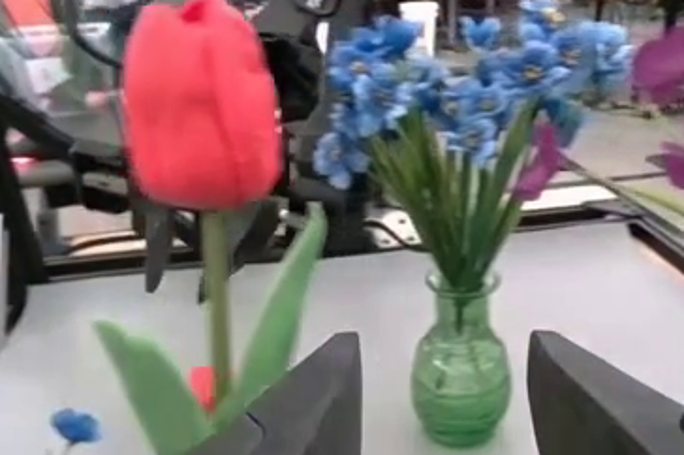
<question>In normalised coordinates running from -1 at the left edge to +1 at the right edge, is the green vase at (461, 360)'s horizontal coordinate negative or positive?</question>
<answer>positive</answer>
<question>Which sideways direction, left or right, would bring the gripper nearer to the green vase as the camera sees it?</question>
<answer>right</answer>
